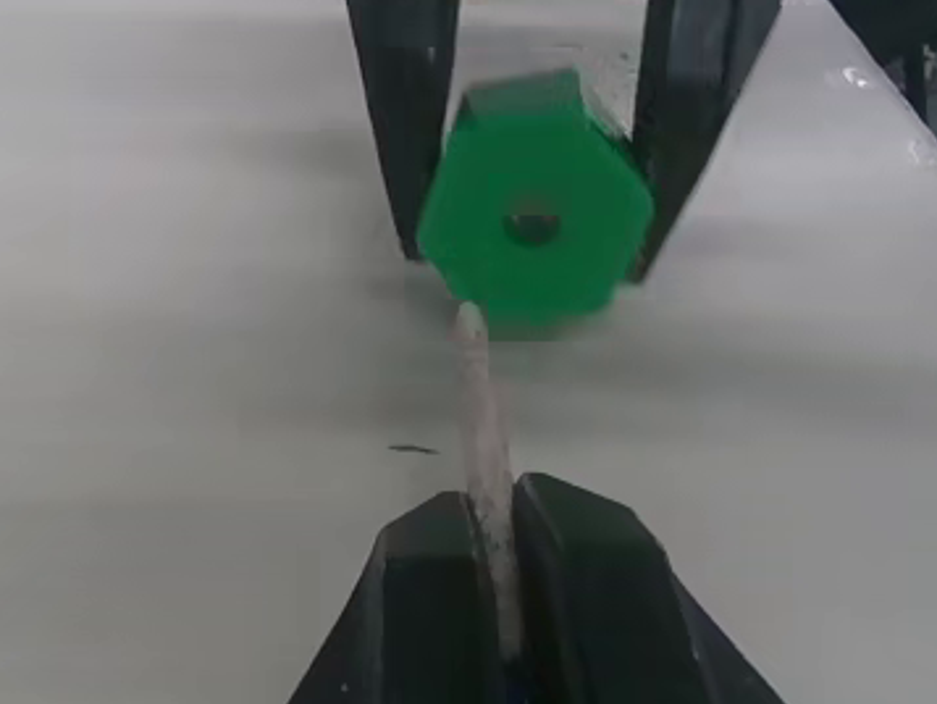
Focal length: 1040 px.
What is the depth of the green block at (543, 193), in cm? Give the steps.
Actual size ~ 3.2 cm
Opposite edges: (502, 319), (579, 87)
Size in pixels = sqrt((579 - 502)**2 + (319 - 87)**2) = 244 px
Depth = focal length * actual size / size in pixels = 1040 * 3.2 / 244 = 13.6 cm
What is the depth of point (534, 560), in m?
0.083
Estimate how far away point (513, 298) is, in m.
0.143
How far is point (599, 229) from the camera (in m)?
0.136
